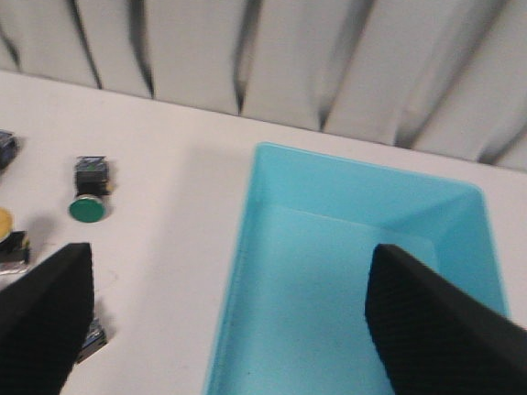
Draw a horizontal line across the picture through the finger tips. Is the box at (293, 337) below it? yes
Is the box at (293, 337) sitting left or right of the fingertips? right
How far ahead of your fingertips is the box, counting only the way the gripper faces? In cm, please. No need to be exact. 26
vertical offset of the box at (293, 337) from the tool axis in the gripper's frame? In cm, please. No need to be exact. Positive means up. -25
